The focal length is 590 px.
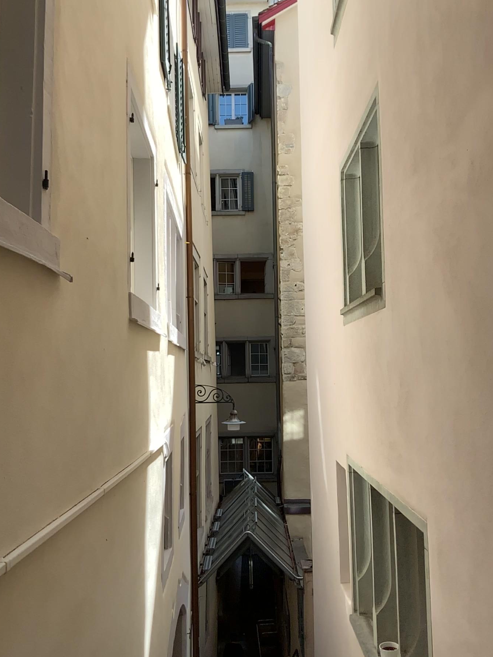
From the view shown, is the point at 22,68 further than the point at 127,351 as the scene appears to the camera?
No

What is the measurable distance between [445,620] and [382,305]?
185 cm

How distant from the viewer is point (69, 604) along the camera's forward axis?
7.65 feet

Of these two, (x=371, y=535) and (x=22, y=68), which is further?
(x=371, y=535)

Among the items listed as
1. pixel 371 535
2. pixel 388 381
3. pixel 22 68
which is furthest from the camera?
pixel 371 535

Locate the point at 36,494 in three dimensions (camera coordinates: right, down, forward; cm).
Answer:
(-72, 57, 203)

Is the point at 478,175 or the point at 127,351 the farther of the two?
the point at 127,351

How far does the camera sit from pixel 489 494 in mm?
2120

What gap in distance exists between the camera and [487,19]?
205 centimetres

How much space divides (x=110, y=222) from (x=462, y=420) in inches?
78.0

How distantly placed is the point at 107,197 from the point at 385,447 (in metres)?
2.25

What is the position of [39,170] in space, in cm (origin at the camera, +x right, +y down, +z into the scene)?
(-76, -58, 214)

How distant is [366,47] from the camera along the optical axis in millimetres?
3998

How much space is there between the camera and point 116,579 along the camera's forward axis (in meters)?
3.20

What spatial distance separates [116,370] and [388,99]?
2207mm

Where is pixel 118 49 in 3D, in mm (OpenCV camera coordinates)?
(-753, -1648, 3443)

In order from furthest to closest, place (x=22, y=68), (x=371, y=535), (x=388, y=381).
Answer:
(x=371, y=535), (x=388, y=381), (x=22, y=68)

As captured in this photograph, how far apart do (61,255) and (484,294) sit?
162cm

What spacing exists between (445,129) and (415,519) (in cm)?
195

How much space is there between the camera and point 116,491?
3202 mm

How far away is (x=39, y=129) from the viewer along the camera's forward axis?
2158 millimetres

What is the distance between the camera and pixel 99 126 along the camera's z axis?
2899 millimetres

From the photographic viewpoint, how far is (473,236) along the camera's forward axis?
2.24 metres
